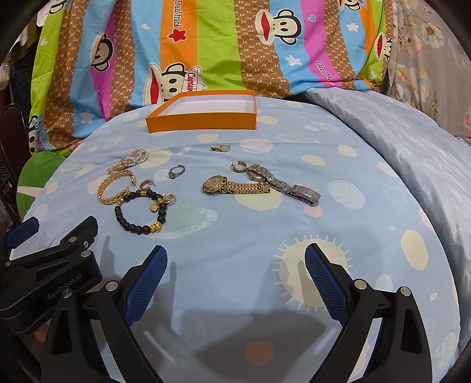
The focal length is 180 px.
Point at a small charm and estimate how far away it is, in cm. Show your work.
Position in the image: (221, 148)
Opposite edges: (210, 148), (230, 148)
Size in pixels = 230 - 210 = 20 px
Physical size ≈ 2.9 cm
Distance from the camera = focal length * physical size / size in pixels = 180 * 2.9 / 20 = 26.1 cm
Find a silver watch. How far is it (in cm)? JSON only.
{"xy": [282, 183], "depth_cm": 19.3}
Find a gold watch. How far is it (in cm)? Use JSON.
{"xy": [233, 185], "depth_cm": 19.3}
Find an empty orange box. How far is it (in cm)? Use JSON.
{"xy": [203, 113], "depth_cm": 28.5}
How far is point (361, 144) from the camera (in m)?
0.28
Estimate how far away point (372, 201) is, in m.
0.18
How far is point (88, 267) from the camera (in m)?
0.07
